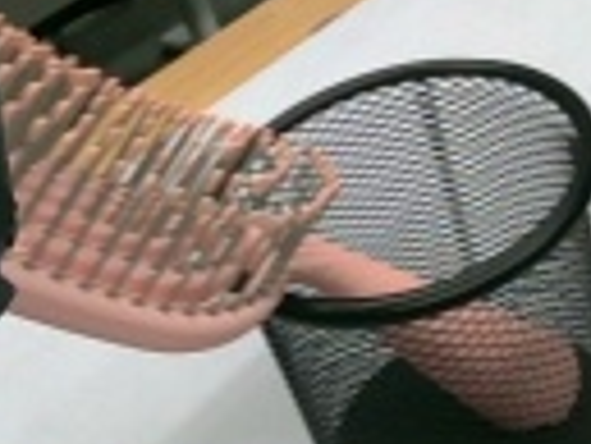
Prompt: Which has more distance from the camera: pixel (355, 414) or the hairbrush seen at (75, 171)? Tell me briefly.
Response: Farther: pixel (355, 414)

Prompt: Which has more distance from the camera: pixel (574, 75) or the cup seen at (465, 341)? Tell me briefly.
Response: Farther: pixel (574, 75)

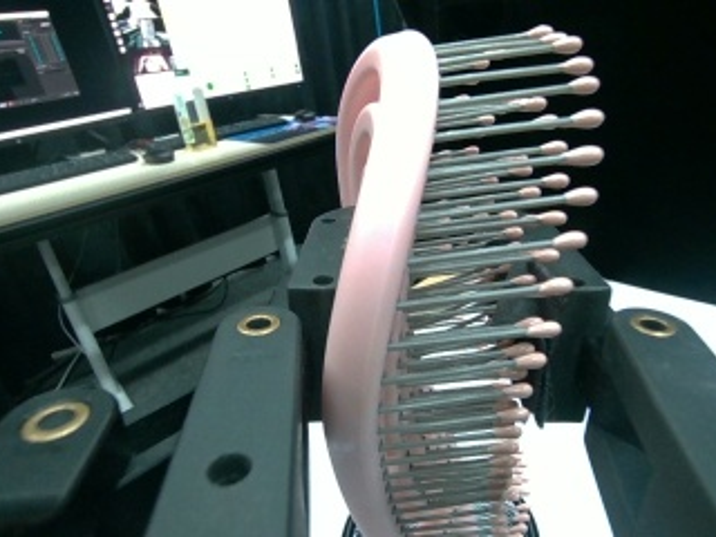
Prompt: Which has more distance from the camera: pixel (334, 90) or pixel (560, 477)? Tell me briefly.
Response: Farther: pixel (334, 90)

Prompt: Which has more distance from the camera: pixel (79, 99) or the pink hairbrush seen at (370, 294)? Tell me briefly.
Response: Farther: pixel (79, 99)

